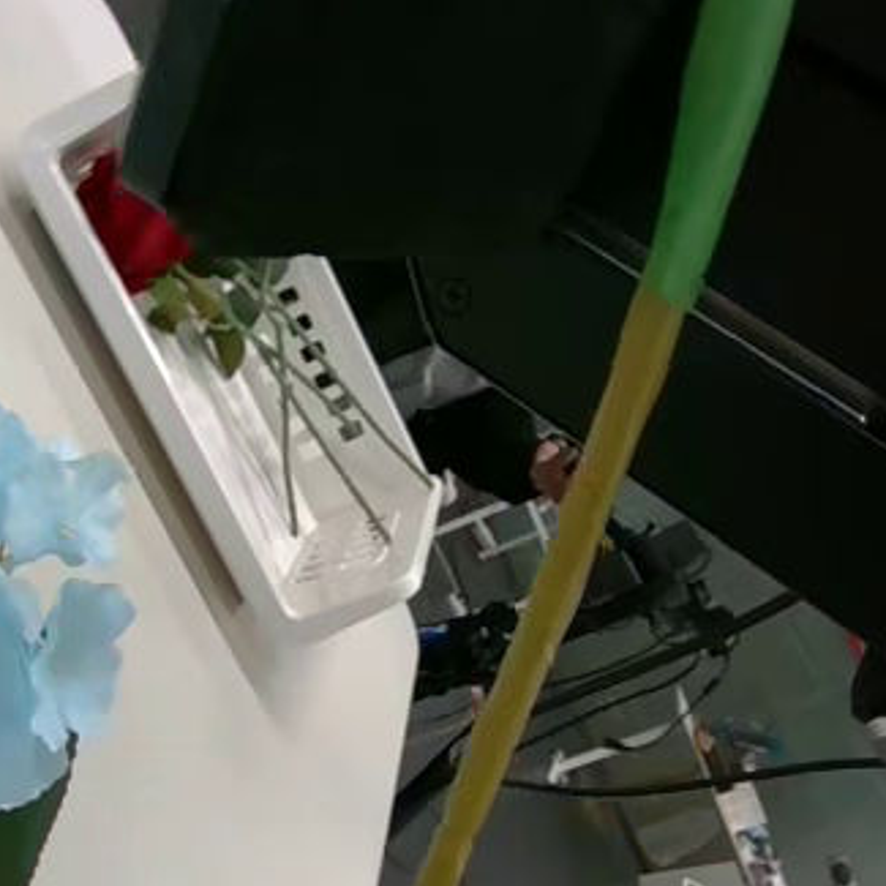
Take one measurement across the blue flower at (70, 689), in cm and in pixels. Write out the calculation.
Physical size ≈ 5.5 cm
Edge pixels: (57, 749), (96, 584)
Apparent size = √((96 - 57)² + (749 - 584)²) = 170 px
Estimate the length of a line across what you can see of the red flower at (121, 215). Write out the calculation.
Physical size ≈ 7.6 cm
Edge pixels: (90, 173), (162, 272)
Apparent size = √((162 - 90)² + (272 - 173)²) = 122 px
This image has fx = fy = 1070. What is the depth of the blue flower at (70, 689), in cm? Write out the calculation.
Distance from the camera = focal length · physical size / apparent size = 1070 · 5.5 / 170 = 34.6 cm
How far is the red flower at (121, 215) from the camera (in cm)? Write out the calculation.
Distance from the camera = focal length · physical size / apparent size = 1070 · 7.6 / 122 = 66.7 cm
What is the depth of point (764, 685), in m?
6.138
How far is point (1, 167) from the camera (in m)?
0.648
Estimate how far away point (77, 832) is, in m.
0.470
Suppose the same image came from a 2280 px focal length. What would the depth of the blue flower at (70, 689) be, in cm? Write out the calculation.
Distance from the camera = focal length · physical size / apparent size = 2280 · 5.5 / 170 = 73.8 cm
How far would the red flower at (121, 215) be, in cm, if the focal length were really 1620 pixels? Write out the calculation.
Distance from the camera = focal length · physical size / apparent size = 1620 · 7.6 / 122 = 100.9 cm
